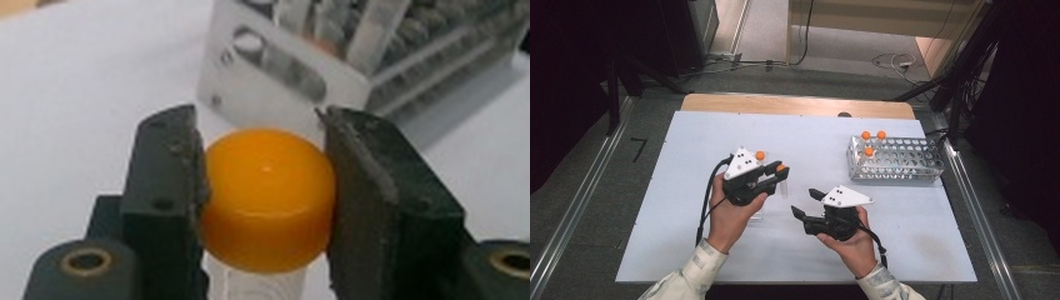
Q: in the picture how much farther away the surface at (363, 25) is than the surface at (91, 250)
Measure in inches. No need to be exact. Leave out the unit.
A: 10
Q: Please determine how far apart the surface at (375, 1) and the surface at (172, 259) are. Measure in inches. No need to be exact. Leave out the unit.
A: 10
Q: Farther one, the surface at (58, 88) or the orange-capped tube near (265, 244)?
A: surface at (58, 88)
